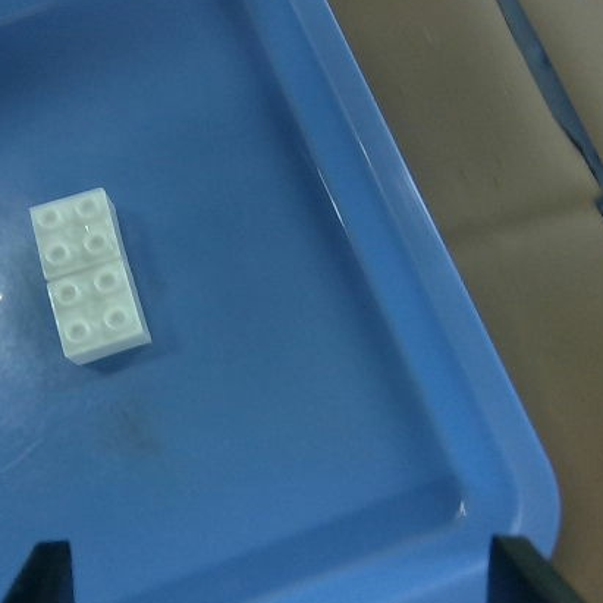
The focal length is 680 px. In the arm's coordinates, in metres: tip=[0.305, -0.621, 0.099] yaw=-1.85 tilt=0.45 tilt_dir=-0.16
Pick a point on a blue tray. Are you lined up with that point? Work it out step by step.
Blue tray: at (283, 480)
Where the gripper would land: (275, 549)
Error right in the picture ≈ 0.004 m
Error up in the picture ≈ 0.025 m
Picture right, in the arm's axes = (cos(yaw), sin(yaw)) = (cos(-1.85), sin(-1.85)) = (-0.276, -0.961)
Picture up, in the arm's axes = (-sin(yaw), cos(yaw)) = (0.961, -0.276)
Move = error right × picture right + error up × picture up = 0.004 × (-0.276, -0.961) + 0.025 × (0.961, -0.276) = (0.023, -0.011) m
Goal = tip + move = (0.305, -0.621) + (0.023, -0.011) = (0.328, -0.632) m
Distance to move = √(0.023² + (-0.011)²) = 0.025 m
Lined up (within 0.02 m)? 0.025 ≥ 0.02, so no
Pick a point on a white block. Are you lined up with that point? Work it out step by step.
White block: at (84, 263)
Where the gripper would land: (275, 549)
Error right in the picture ≈ -0.072 m
Error up in the picture ≈ 0.108 m
Picture right, in the arm's axes = (cos(yaw), sin(yaw)) = (cos(-1.85), sin(-1.85)) = (-0.276, -0.961)
Picture up, in the arm's axes = (-sin(yaw), cos(yaw)) = (0.961, -0.276)
Move = error right × picture right + error up × picture up = -0.072 × (-0.276, -0.961) + 0.108 × (0.961, -0.276) = (0.124, 0.039) m
Goal = tip + move = (0.305, -0.621) + (0.124, 0.039) = (0.429, -0.582) m
Distance to move = √(0.124² + 0.039²) = 0.130 m
Lined up (within 0.02 m)? 0.130 ≥ 0.02, so no
